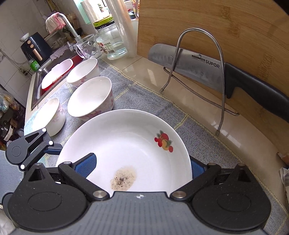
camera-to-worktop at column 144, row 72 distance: 0.328 m
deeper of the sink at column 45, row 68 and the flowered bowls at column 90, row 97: The sink
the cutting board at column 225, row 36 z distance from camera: 0.117 m
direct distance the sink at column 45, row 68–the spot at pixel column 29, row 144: 0.978 m
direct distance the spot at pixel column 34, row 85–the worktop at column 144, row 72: 0.704 m
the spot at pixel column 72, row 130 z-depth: 0.285 m
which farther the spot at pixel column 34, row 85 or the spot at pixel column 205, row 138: The spot at pixel column 34, row 85
